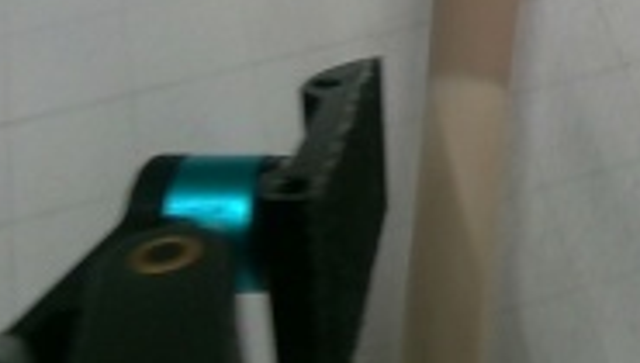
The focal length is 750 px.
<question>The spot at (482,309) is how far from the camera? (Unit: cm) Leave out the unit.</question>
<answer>11.7</answer>
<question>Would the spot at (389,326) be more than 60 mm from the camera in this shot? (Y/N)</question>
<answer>Y</answer>
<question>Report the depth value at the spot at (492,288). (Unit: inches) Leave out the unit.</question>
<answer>5.1</answer>
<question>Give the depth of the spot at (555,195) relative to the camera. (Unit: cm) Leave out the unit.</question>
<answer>13.3</answer>
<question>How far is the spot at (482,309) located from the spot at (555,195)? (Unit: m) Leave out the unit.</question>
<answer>0.029</answer>
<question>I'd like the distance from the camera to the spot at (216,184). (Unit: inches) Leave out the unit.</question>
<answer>3.2</answer>
